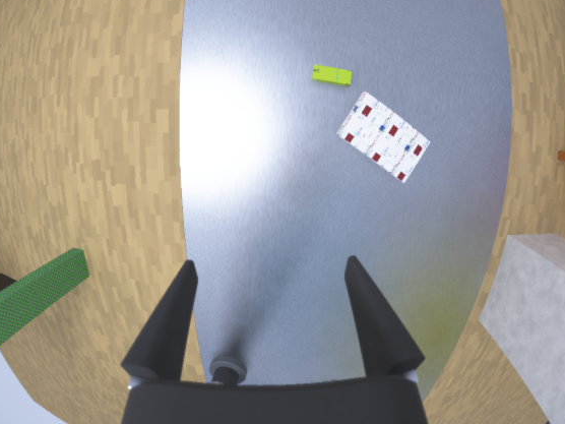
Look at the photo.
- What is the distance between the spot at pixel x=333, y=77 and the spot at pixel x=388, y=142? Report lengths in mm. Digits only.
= 129
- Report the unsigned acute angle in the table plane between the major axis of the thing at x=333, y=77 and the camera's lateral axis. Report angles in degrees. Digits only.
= 9
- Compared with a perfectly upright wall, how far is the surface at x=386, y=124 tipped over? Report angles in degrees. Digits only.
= 90
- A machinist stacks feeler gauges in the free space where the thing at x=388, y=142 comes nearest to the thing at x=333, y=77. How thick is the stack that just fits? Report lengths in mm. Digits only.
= 23
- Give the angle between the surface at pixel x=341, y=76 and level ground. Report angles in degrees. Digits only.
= 1
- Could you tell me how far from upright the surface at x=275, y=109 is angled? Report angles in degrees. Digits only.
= 90
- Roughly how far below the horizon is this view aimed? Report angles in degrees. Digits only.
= 73
